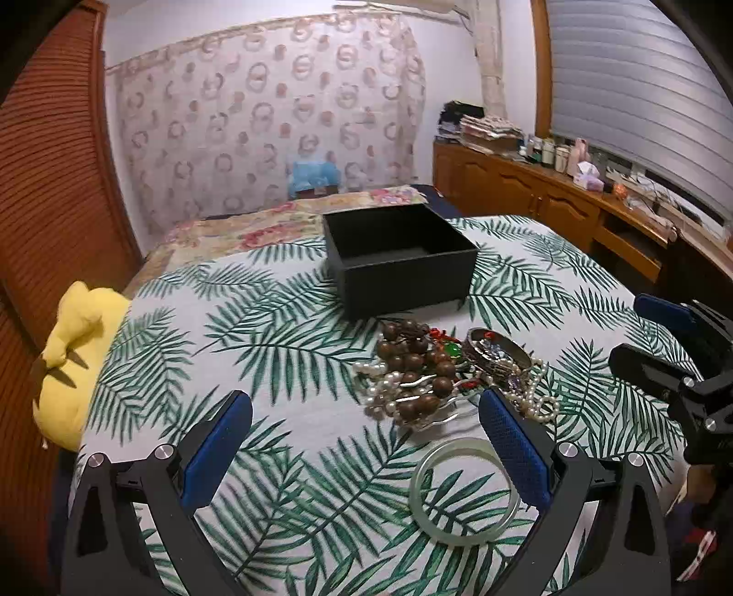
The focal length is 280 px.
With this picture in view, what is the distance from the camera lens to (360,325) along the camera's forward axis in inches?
9.98

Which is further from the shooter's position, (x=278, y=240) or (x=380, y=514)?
(x=278, y=240)

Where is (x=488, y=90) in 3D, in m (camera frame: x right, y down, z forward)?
(0.905, -1.641, 1.452)

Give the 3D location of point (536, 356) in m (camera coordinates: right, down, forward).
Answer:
(0.150, 0.039, 0.214)

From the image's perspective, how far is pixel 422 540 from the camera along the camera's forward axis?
11.7cm

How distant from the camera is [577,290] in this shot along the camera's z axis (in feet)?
0.93

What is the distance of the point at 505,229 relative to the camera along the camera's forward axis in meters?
0.41

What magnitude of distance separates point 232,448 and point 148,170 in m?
2.32

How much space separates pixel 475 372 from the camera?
19.5 cm

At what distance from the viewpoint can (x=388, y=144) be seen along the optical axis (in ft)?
6.15

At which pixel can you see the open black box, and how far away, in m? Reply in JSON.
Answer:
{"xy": [403, 271], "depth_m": 0.233}

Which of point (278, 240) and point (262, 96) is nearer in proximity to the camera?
point (278, 240)

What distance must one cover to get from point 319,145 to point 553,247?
192.1 cm

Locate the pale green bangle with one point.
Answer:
[463, 493]

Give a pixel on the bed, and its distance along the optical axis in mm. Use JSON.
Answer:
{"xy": [284, 404], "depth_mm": 192}

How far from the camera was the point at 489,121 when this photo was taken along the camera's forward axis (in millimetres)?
1429

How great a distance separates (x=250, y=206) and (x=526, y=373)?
2143 millimetres

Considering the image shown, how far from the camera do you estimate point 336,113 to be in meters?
1.66

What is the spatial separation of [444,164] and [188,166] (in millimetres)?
1937

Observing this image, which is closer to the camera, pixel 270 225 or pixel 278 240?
pixel 278 240
